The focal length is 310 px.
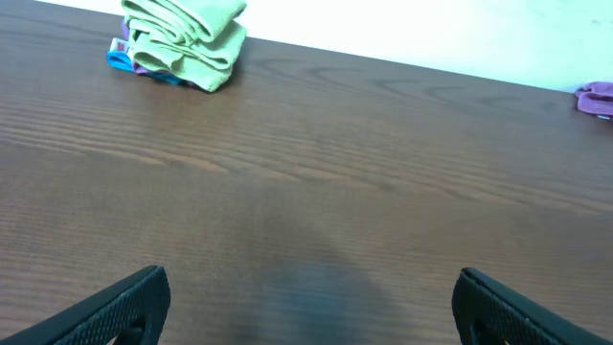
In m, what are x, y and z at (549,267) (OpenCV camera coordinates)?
(0.233, 0.092, 0.298)

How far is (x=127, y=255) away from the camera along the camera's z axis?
23.4 centimetres

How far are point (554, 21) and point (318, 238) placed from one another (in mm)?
640

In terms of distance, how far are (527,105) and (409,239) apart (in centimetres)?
44.7

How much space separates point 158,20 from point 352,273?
0.34 meters

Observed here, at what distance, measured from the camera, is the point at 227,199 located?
288 mm

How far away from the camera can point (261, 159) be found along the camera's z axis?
1.101 ft

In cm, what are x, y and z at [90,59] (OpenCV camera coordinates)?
(-29.5, -15.3, 41.6)

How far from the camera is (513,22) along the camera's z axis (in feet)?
1.89

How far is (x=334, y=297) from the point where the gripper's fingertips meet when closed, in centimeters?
15.8

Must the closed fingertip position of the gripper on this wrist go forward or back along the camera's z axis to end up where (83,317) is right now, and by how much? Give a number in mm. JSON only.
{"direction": "back", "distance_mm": 33}

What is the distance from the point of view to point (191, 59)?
1.244ft

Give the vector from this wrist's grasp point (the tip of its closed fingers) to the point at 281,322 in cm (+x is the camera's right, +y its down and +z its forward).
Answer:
(-1.8, 7.2, 12.3)

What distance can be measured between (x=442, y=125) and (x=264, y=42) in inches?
13.17

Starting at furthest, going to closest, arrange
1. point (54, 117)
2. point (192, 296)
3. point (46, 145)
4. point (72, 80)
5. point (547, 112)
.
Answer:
point (547, 112) > point (72, 80) > point (54, 117) > point (46, 145) > point (192, 296)

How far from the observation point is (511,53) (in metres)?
0.61

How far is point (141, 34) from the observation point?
1.176ft

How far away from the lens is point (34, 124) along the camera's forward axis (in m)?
0.31

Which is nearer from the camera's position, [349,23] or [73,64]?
[73,64]

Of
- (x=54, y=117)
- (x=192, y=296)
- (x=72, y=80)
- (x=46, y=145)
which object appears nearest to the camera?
(x=192, y=296)

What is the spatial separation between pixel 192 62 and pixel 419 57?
0.44m

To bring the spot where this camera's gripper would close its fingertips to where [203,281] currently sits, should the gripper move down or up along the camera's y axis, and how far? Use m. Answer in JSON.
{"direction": "down", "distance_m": 0.047}

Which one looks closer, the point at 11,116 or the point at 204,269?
the point at 204,269

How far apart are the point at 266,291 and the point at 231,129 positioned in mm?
199

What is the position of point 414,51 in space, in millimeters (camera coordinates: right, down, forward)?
(207, -238, 606)

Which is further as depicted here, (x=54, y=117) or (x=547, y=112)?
(x=547, y=112)

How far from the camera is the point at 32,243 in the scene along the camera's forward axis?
0.744 ft
